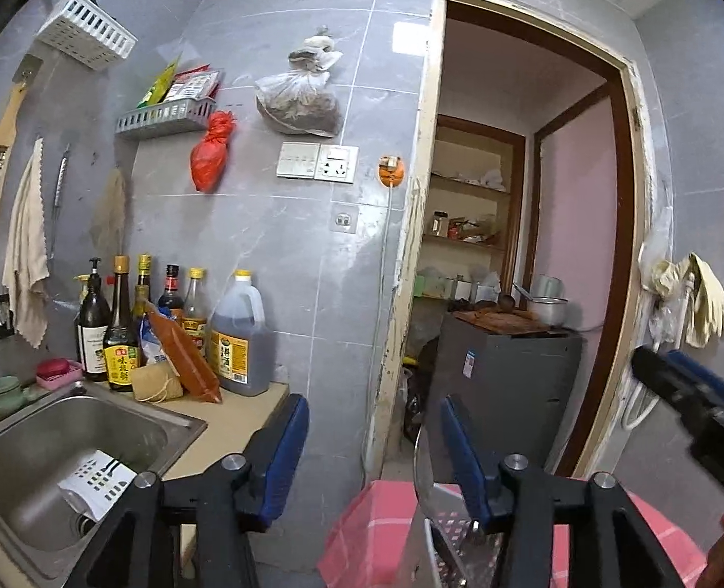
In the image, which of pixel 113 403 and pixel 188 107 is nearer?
pixel 113 403

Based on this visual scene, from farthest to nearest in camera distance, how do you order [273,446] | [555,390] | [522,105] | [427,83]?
[522,105]
[555,390]
[427,83]
[273,446]

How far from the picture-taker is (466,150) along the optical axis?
1.96 m

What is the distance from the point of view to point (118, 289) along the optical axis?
48.5cm

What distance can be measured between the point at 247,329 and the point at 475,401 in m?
0.87

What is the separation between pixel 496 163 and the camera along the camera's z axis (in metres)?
1.96

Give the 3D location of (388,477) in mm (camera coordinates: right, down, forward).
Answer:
(131, 939, 1430)

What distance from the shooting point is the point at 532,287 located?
5.157 feet

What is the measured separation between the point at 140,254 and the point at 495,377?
1.19m

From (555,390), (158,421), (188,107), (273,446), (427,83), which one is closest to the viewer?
(273,446)

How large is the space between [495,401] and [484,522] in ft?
3.83

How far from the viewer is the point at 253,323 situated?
1.987 ft

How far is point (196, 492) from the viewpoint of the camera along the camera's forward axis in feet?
0.22

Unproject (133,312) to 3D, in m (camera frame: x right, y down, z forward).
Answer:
(-0.492, 0.029, 0.550)

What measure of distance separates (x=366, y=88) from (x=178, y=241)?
57.4cm

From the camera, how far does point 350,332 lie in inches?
27.03

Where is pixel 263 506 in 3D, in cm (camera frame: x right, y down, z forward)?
(-2.6, 5.4, 6.5)

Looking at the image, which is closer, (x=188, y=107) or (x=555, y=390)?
(x=188, y=107)

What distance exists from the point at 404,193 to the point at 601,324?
98.8cm

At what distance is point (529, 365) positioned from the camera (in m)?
1.06

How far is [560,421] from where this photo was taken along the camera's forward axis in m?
1.10

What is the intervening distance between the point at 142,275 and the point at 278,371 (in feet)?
1.36

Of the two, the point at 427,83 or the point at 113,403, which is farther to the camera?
the point at 427,83
